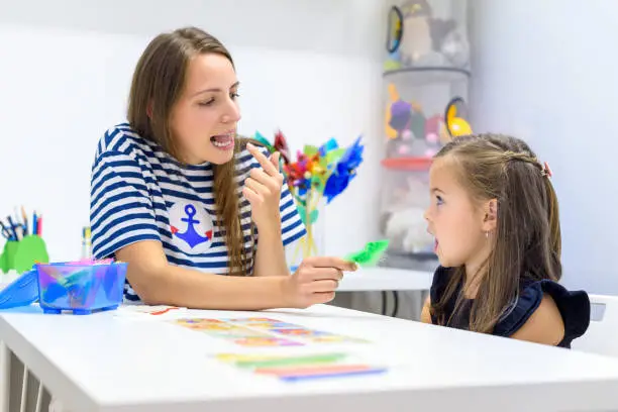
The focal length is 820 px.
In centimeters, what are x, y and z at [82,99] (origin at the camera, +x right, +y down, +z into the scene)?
(-66, -31, 238)

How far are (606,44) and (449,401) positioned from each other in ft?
6.15

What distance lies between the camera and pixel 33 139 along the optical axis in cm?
232

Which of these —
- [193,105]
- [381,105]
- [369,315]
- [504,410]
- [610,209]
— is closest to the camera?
[504,410]

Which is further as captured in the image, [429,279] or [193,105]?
[429,279]

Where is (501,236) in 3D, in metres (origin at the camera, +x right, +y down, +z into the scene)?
(0.30, 0.05, 1.26)

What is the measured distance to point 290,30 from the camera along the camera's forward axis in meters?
2.64

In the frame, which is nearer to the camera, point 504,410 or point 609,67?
point 504,410

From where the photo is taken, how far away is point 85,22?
238 centimetres

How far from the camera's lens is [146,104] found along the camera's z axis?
147cm

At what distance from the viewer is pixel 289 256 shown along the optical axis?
231cm

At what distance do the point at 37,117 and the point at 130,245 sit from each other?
119 cm

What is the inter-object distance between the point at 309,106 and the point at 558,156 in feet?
2.63

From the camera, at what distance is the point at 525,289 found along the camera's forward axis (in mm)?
1192

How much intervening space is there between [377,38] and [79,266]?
187 cm

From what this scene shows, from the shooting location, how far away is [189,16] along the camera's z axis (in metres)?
2.49

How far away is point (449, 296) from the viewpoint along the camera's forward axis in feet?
4.49

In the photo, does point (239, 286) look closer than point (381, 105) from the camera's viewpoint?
Yes

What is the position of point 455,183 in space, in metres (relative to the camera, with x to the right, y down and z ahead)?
(0.24, -0.04, 1.34)

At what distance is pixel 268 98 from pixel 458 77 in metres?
0.60

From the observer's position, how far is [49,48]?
2.34 m

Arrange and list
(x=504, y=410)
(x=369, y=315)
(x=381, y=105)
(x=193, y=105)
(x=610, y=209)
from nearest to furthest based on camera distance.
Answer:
1. (x=504, y=410)
2. (x=369, y=315)
3. (x=193, y=105)
4. (x=610, y=209)
5. (x=381, y=105)

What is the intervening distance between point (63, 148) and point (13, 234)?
360mm
